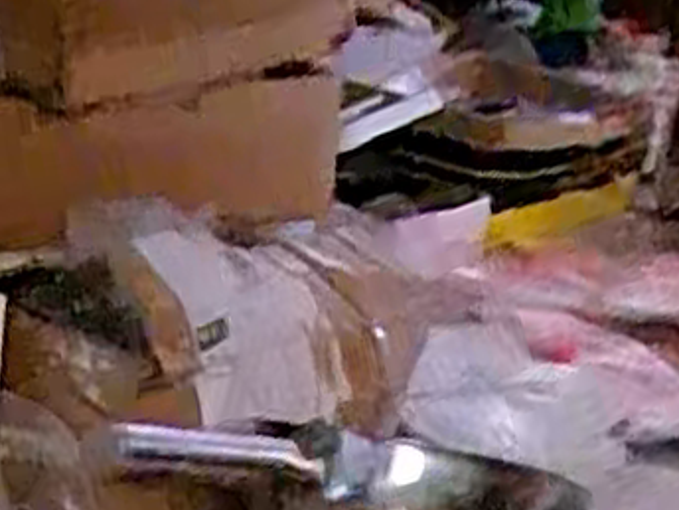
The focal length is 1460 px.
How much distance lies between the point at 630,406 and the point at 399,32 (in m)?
0.58

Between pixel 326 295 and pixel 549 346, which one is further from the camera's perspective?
pixel 549 346

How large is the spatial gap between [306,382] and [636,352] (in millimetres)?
433

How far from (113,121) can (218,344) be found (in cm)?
20.6

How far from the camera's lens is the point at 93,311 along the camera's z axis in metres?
0.65

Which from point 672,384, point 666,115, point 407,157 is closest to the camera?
point 672,384

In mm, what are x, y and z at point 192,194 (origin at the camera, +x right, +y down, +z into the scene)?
(-91, -37, 899)

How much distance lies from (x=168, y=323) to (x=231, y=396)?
0.05m

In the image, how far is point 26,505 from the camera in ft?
1.51

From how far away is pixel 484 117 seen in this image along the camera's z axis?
1344 mm

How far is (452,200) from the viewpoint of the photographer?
121.8cm

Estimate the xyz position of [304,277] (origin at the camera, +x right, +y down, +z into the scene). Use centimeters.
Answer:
(-1.7, 1.1, 72.4)

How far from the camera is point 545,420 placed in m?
0.98

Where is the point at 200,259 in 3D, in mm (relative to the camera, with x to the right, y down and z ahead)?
(-62, 2, 652)

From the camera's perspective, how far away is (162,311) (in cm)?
62.4

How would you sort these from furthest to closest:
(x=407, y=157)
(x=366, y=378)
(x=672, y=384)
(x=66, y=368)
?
(x=407, y=157)
(x=672, y=384)
(x=366, y=378)
(x=66, y=368)

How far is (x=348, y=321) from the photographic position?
0.73 meters

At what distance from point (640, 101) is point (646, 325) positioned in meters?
0.36

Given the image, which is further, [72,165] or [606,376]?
[606,376]

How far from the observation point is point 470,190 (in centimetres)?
123.2

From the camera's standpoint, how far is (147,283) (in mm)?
630

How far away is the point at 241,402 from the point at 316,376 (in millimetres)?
62

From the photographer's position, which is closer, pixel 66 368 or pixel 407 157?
pixel 66 368
